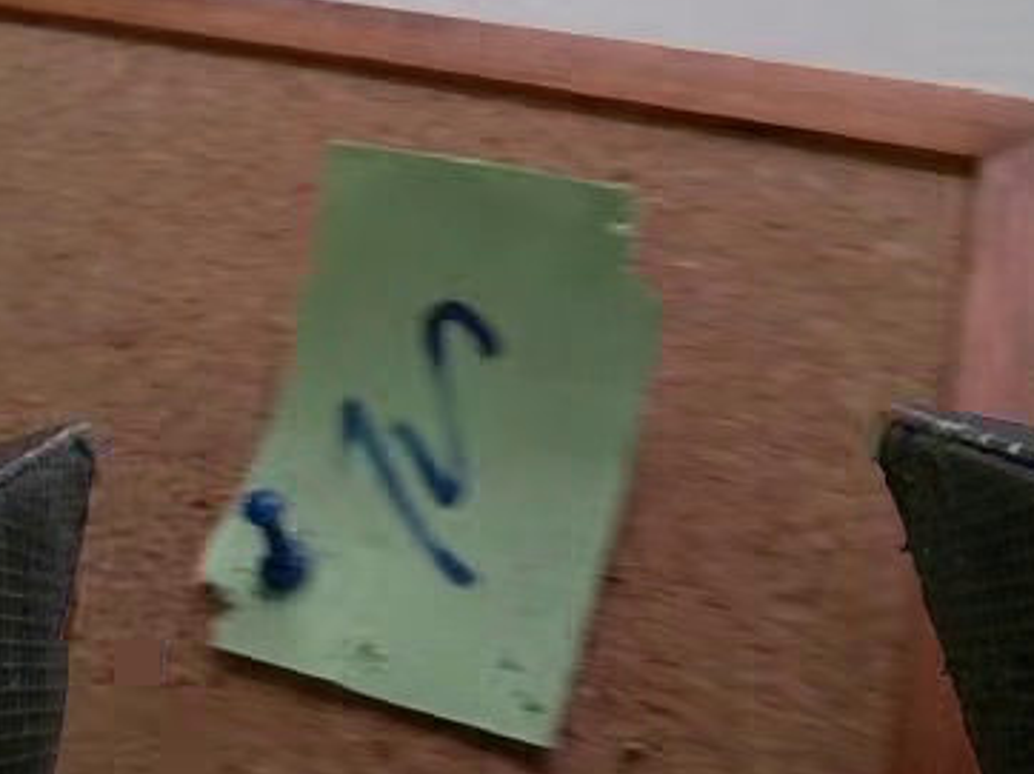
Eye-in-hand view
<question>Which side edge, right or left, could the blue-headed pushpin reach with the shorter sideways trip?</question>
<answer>Left.</answer>
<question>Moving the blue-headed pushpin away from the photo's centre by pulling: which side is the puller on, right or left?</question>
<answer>Left.</answer>
